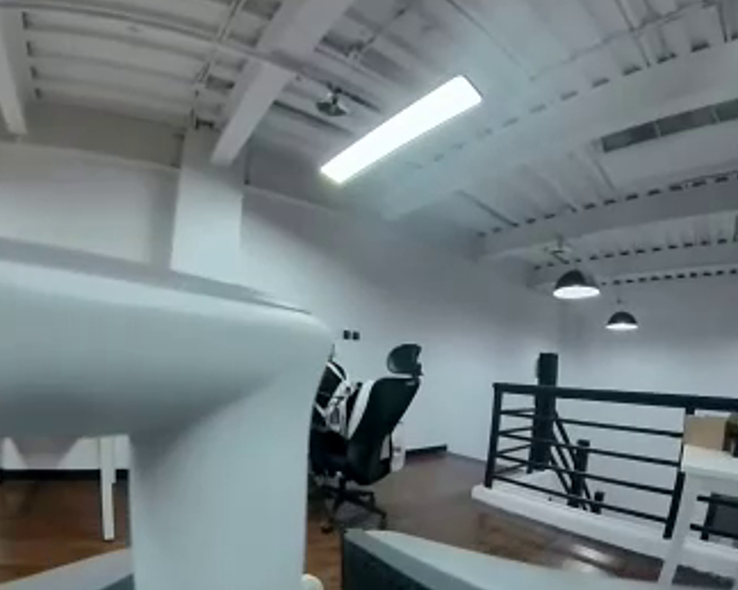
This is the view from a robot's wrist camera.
Query: Compare the spot at pixel 30,165 with the spot at pixel 443,130: which one is closer to the camera? Use a full sentence.
Result: In the comparison between the spot at pixel 30,165 and the spot at pixel 443,130, the closer to the camera is the spot at pixel 30,165.
Query: Compare the spot at pixel 440,361 with the spot at pixel 74,99: which one is closer to the camera? Use a full sentence.
Result: In the comparison between the spot at pixel 440,361 and the spot at pixel 74,99, the closer to the camera is the spot at pixel 74,99.
Query: Compare the spot at pixel 376,340 with the spot at pixel 39,454: which one is closer to the camera? Use a full sentence.
Result: In the comparison between the spot at pixel 376,340 and the spot at pixel 39,454, the closer to the camera is the spot at pixel 39,454.
Query: What's the distance to the spot at pixel 351,206 from the camera position, in m? Use a full sentence.
Result: The spot at pixel 351,206 appears at a camera distance of 3.71 m.
Query: Compute the norm of the vector from the spot at pixel 351,206 to the spot at pixel 440,361. (Unit: m) Use a full sentence.
Result: The segment joining the spot at pixel 351,206 and the spot at pixel 440,361 has a length of 2.16 m.
